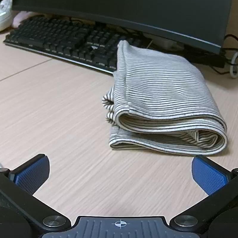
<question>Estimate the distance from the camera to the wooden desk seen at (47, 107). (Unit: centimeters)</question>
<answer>Approximately 35.3 cm.</answer>
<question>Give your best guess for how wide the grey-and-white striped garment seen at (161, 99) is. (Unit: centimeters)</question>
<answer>14.7 cm, roughly.</answer>
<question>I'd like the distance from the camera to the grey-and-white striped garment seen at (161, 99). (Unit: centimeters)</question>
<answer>About 27.9 cm.</answer>
